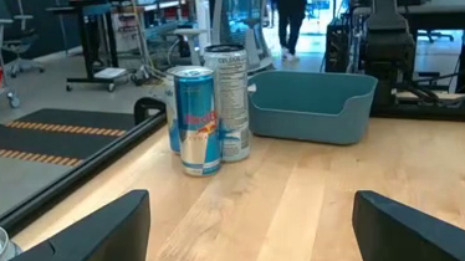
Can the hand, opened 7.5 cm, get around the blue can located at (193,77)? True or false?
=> True
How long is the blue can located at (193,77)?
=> 14.9 cm
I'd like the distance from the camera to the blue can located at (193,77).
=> 52.6 cm
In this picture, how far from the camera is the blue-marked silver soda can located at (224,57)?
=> 55.2 cm
